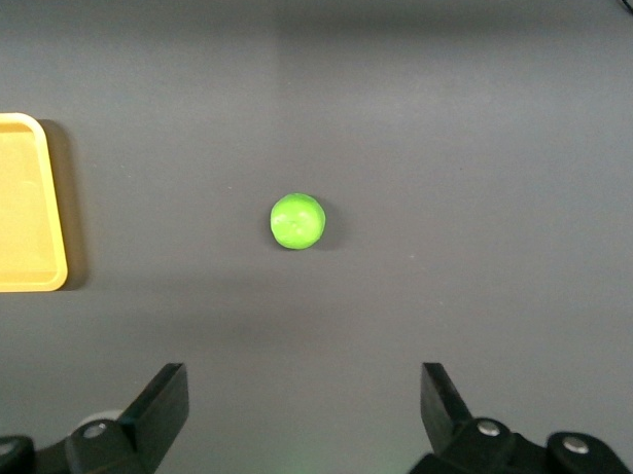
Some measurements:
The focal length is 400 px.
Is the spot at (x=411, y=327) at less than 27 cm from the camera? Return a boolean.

false

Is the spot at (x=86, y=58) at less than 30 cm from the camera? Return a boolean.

false

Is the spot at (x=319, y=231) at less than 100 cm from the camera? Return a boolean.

true

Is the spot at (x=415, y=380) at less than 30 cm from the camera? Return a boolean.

false

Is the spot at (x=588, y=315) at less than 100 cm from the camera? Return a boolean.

true

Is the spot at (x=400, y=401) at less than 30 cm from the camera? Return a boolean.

false

